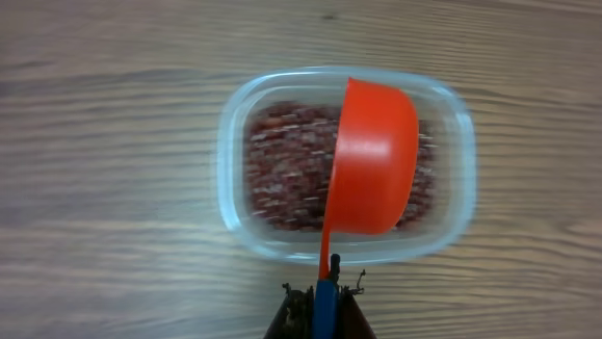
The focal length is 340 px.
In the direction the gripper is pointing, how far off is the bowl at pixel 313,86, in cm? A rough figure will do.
About 15 cm
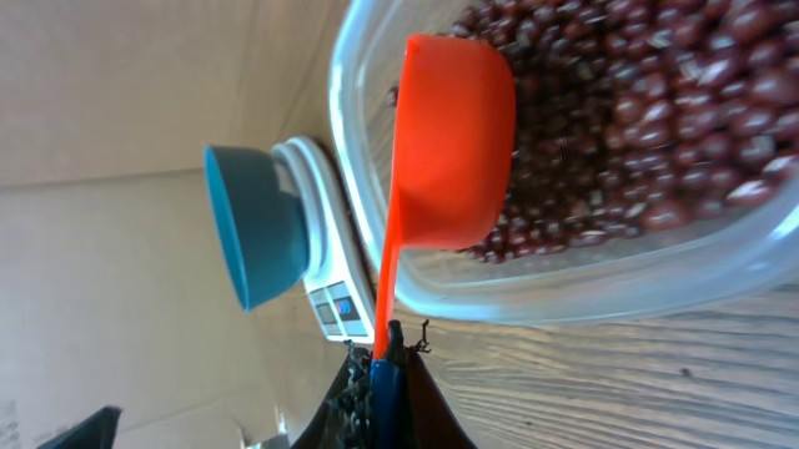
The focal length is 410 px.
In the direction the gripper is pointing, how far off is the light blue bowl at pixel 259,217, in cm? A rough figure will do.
About 23 cm
